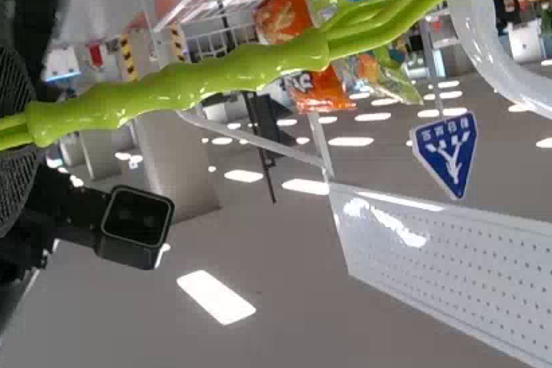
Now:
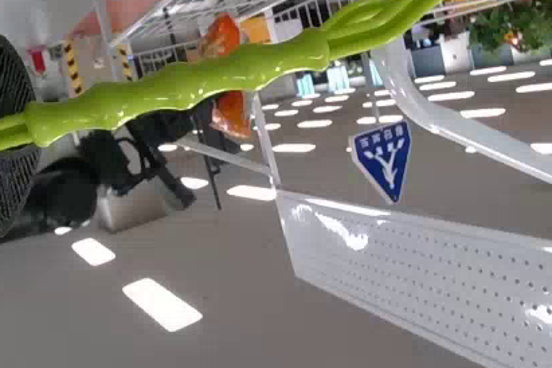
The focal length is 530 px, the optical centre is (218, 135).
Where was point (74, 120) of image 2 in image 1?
moved
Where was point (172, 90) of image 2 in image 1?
moved
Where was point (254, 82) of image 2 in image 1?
moved
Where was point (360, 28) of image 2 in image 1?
moved
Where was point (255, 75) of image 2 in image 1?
moved
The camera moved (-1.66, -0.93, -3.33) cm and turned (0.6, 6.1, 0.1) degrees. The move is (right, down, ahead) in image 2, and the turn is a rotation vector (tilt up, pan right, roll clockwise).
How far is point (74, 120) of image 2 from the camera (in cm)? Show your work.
In image 1: it moved, so can't triangulate
Depth ≈ 15.4 cm
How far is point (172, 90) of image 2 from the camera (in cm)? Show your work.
In image 1: it moved, so can't triangulate
Depth ≈ 15.4 cm
